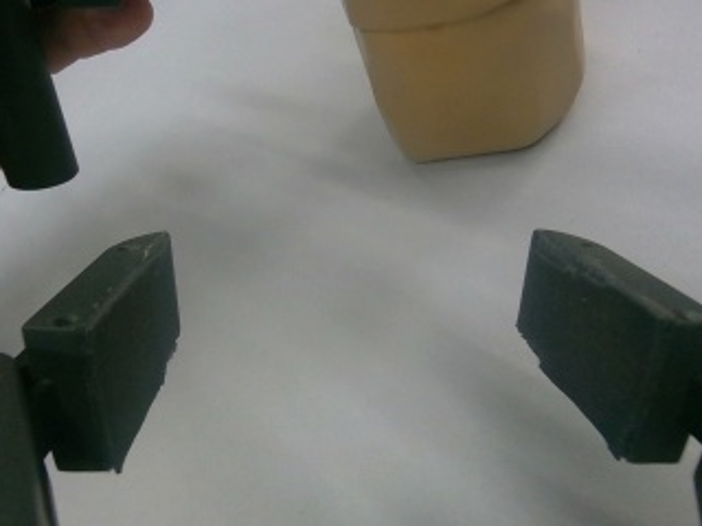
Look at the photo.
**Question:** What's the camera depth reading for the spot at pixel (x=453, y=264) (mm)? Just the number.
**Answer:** 157

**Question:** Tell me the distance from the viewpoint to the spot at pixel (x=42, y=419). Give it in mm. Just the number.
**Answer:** 65

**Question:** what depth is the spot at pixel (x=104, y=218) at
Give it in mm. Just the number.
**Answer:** 239

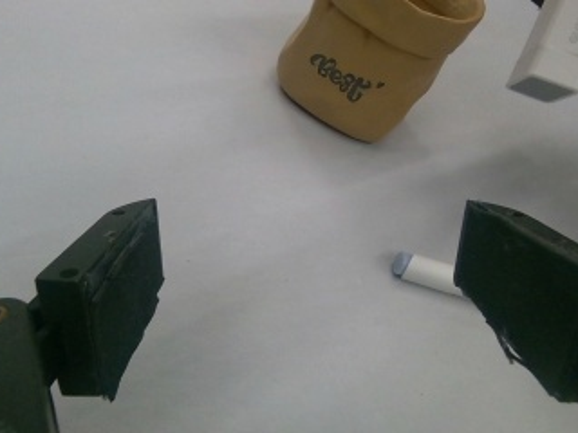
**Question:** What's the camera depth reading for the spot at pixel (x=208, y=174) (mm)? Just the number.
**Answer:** 181

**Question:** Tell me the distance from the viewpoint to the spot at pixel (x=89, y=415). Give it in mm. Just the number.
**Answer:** 113

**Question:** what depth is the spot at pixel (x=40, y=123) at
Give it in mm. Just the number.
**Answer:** 168

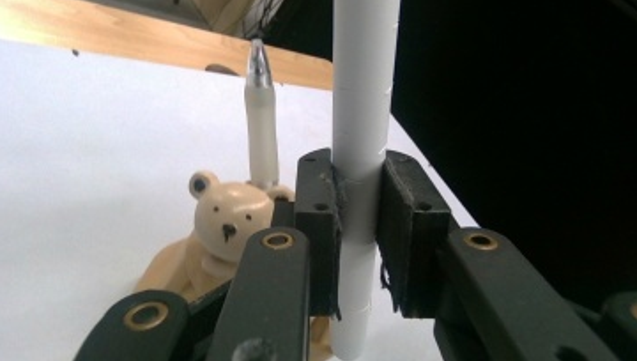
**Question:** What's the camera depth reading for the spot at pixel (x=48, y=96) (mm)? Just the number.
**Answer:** 229

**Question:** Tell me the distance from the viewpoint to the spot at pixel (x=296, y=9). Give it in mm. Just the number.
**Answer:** 1462

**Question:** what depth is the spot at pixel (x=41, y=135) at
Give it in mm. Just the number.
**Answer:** 211

